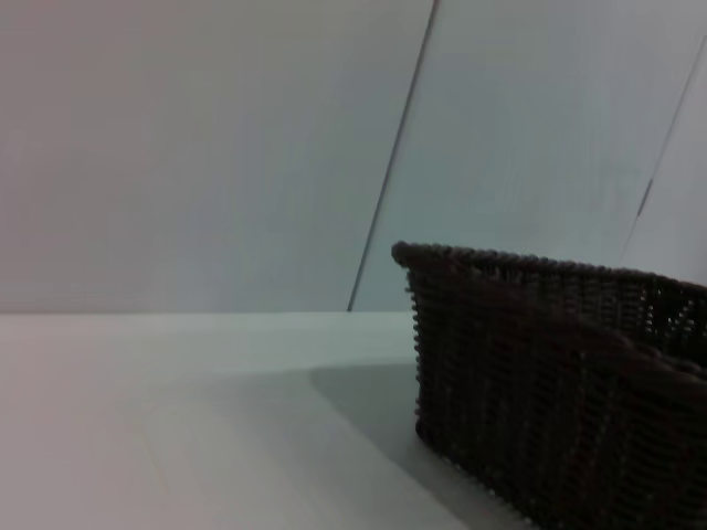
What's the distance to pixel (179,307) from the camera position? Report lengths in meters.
0.501 meters
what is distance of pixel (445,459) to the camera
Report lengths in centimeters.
39.9 centimeters
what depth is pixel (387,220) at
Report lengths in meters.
0.567 meters
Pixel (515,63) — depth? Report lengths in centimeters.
56.4 centimeters
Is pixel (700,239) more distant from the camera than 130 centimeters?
nope
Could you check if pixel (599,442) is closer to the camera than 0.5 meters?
yep
